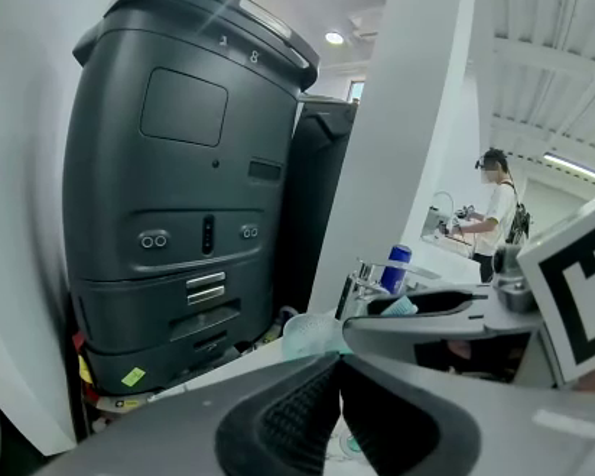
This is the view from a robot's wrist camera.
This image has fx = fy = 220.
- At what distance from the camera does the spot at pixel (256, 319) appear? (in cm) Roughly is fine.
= 71
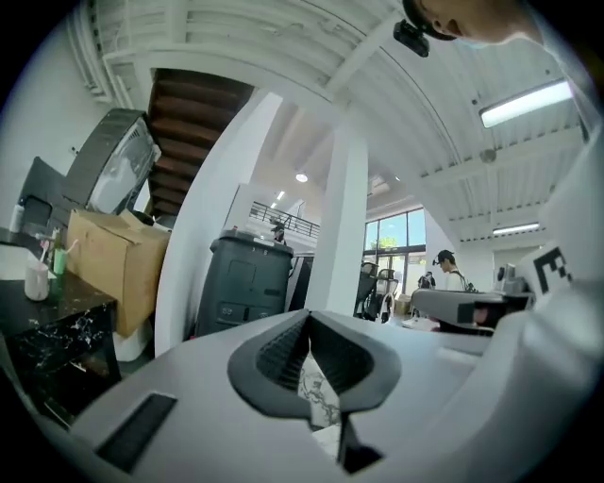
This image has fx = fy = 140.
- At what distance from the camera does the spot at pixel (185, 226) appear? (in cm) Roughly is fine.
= 63
